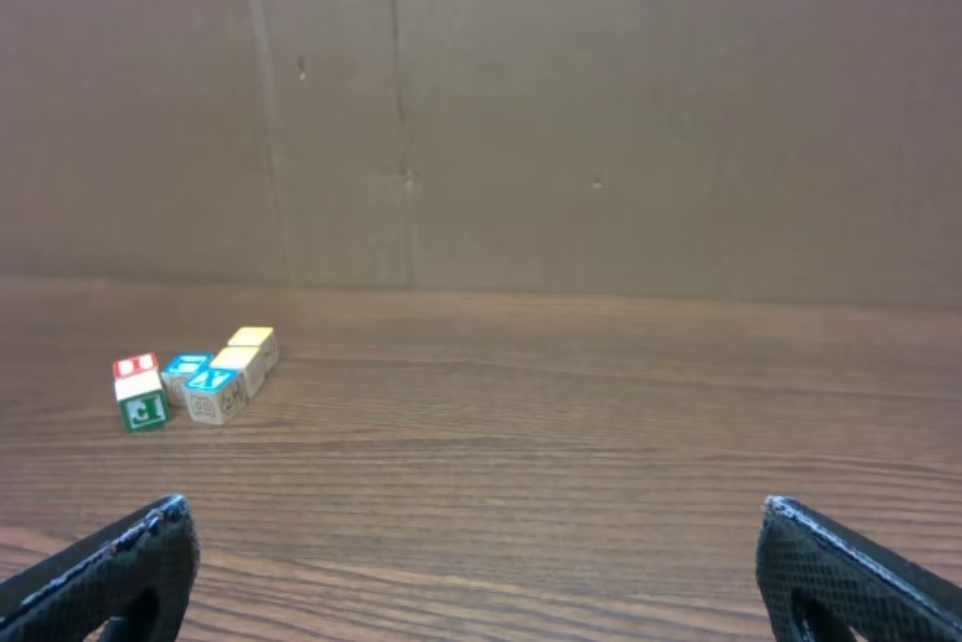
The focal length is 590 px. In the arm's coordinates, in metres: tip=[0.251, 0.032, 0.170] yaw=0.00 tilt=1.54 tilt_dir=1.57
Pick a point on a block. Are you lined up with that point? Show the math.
Block: pixel (213, 391)
Going straight down, the gripper lands: below the image
Error right in the image ≈ -0.194 m
Error up in the image ≈ 0.281 m
Image right, in the arm's axes = (cos(yaw), sin(yaw)) = (cos(0.00), sin(0.00)) = (1.000, 0.000)
Image up, in the arm's axes = (-sin(yaw), cos(yaw)) = (0.000, 1.000)
Move = error right * image right + error up * image up = -0.194 * (1.000, 0.000) + 0.281 * (0.000, 1.000) = (-0.194, 0.281) m
Goal = tip + move = (0.251, 0.032) + (-0.194, 0.281) = (0.057, 0.313) m
Length of the move = sqrt((-0.194)^2 + 0.281^2) = 0.341 m
Lined up (within 0.02 m)? 0.341 >= 0.02, so no
